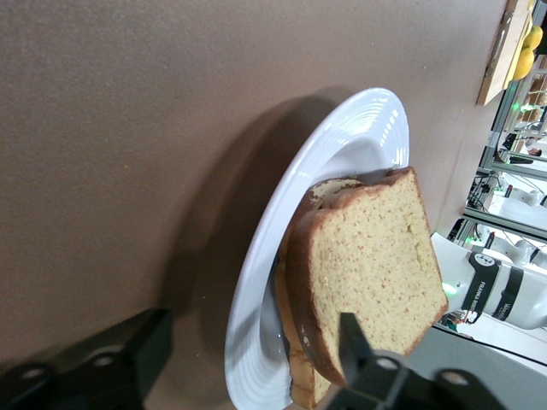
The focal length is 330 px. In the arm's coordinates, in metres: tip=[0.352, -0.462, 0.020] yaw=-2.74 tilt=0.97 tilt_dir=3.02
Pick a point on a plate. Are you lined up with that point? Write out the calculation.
Plate: at (361, 138)
Going straight down, the gripper lands at: (254, 333)
Gap right in the picture ≈ 0.102 m
Gap up in the picture ≈ 0.073 m
Picture right, in the arm's axes = (cos(yaw), sin(yaw)) = (cos(-2.74), sin(-2.74)) = (-0.920, -0.391)
Picture up, in the arm's axes = (-sin(yaw), cos(yaw)) = (0.391, -0.920)
Move = gap right · picture right + gap up · picture up = 0.102 · (-0.920, -0.391) + 0.073 · (0.391, -0.920) = (-0.065, -0.107) m
Goal = tip + move = (0.352, -0.462) + (-0.065, -0.107) = (0.287, -0.569) m
Length of the move = √((-0.065)² + (-0.107)²) = 0.125 m
Lined up (within 0.02 m)? 0.125 ≥ 0.02, so no
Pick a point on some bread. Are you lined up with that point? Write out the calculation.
Bread: at (361, 258)
Going straight down, the gripper lands at: (254, 333)
Gap right in the picture ≈ 0.074 m
Gap up in the picture ≈ 0.010 m
Picture right, in the arm's axes = (cos(yaw), sin(yaw)) = (cos(-2.74), sin(-2.74)) = (-0.920, -0.391)
Picture up, in the arm's axes = (-sin(yaw), cos(yaw)) = (0.391, -0.920)
Move = gap right · picture right + gap up · picture up = 0.074 · (-0.920, -0.391) + 0.010 · (0.391, -0.920) = (-0.064, -0.038) m
Goal = tip + move = (0.352, -0.462) + (-0.064, -0.038) = (0.288, -0.500) m
Length of the move = √((-0.064)² + (-0.038)²) = 0.074 m
Lined up (within 0.02 m)? 0.074 ≥ 0.02, so no
